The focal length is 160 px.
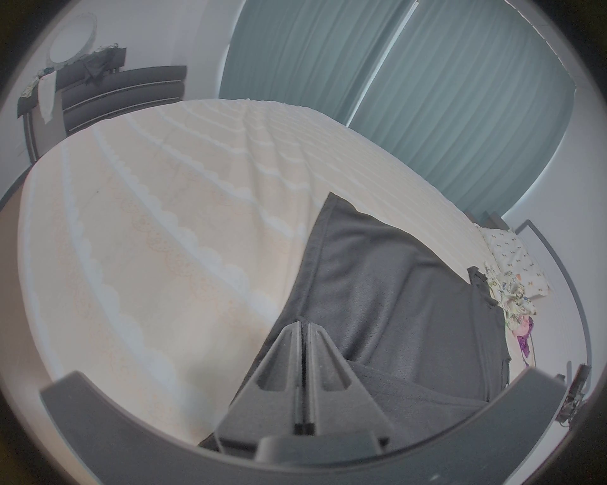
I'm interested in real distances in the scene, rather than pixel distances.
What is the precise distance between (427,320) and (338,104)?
5.312 ft

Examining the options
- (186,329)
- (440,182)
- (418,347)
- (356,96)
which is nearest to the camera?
(186,329)

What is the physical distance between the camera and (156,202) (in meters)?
0.12

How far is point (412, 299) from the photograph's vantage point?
15.5 cm

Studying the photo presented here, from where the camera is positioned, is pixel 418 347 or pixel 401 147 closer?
pixel 418 347

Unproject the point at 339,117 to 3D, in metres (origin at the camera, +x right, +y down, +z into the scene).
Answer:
(0.317, -1.092, 1.199)

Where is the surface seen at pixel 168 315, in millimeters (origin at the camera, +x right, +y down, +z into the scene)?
(-86, 46, 81)

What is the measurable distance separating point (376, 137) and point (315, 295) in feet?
5.08

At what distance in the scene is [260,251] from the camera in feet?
0.45

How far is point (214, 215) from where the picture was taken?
0.467 ft

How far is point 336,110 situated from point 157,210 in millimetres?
1589

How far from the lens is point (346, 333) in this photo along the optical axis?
0.353 ft

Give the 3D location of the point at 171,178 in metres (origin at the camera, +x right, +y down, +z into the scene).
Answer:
(-0.150, -0.073, 0.148)

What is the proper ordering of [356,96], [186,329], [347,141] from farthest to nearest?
[356,96], [347,141], [186,329]

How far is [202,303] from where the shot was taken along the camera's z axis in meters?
0.10

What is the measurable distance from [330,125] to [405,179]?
0.47m

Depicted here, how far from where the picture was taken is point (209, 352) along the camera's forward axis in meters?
0.08

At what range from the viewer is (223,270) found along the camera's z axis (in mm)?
115

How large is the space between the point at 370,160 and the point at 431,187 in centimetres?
69.0

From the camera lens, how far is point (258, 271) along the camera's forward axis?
0.413 ft

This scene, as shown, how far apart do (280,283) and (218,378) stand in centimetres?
7.9

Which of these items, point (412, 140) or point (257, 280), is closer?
point (257, 280)

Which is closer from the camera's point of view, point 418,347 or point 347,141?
point 418,347
